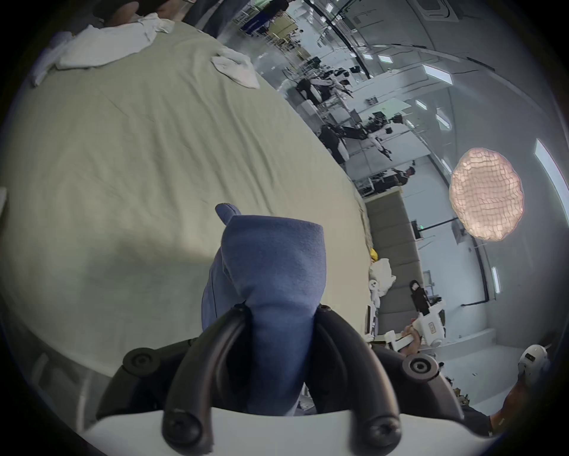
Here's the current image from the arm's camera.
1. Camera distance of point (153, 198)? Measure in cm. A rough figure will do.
20 cm.
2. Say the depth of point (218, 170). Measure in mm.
309 mm.
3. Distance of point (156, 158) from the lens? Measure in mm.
210 mm.
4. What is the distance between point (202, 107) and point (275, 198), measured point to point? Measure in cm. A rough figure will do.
31 cm.
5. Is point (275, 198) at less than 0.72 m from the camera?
Yes.
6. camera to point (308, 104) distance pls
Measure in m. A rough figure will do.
2.68 m.
